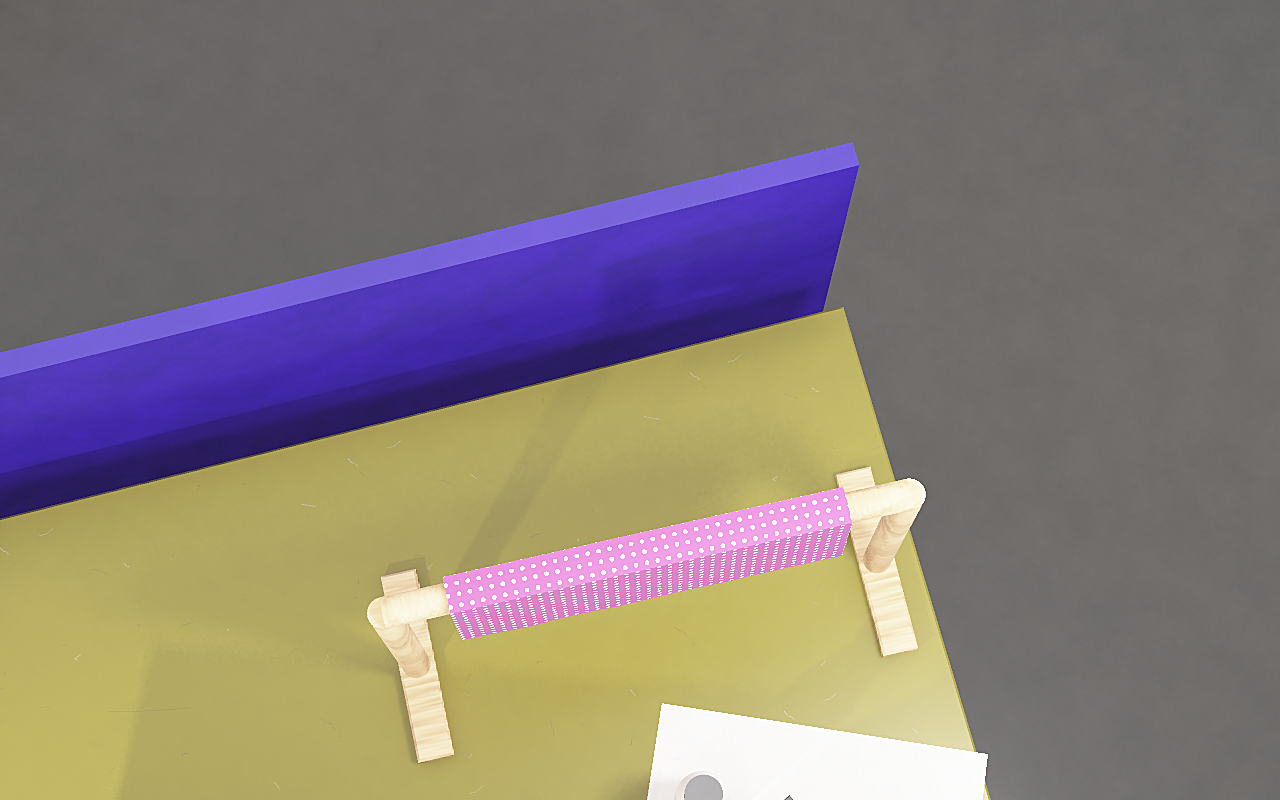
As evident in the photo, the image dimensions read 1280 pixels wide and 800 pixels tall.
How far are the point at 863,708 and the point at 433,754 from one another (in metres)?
0.359

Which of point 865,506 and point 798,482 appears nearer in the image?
point 865,506

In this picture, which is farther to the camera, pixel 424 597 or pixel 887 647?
pixel 887 647

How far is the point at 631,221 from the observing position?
1780 millimetres

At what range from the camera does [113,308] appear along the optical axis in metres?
2.834

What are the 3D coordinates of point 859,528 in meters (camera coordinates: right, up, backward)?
(0.186, -0.109, -1.911)

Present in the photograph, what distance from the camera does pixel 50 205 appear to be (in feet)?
9.419

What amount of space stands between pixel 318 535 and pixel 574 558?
362 mm

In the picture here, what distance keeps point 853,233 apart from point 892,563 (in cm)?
101.8

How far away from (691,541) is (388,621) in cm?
22.7

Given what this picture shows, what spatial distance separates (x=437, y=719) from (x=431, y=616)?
10.00 inches

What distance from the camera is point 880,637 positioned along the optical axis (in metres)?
1.887

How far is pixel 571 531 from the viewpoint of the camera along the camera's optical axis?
1.923 meters

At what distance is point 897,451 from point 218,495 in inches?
42.80

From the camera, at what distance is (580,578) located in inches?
64.45

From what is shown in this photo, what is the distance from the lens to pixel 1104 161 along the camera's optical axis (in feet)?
9.456

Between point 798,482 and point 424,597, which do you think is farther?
point 798,482

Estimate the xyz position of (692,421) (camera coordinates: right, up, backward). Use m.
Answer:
(0.045, -0.019, -1.949)

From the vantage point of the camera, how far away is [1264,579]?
2738 mm

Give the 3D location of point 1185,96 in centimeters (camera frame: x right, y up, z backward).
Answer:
(70.2, 39.1, -290.5)

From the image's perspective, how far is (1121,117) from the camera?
9.508 feet
